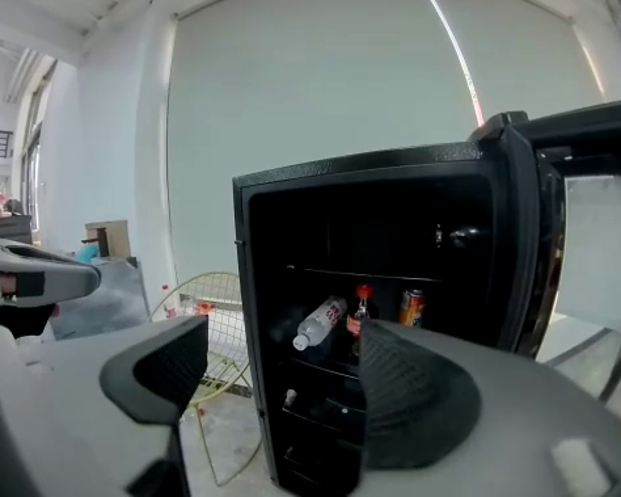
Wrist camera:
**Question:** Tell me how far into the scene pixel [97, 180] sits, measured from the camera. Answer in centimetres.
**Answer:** About 78.9 cm.

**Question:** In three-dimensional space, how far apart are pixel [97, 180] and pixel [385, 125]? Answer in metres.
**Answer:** About 1.773 m.

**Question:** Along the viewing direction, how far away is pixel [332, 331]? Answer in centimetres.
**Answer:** About 53.9 cm.

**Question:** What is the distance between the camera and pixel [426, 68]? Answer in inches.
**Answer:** About 27.5 in.

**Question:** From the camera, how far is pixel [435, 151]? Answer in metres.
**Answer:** About 0.189 m.

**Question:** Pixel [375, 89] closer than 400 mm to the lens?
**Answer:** No.

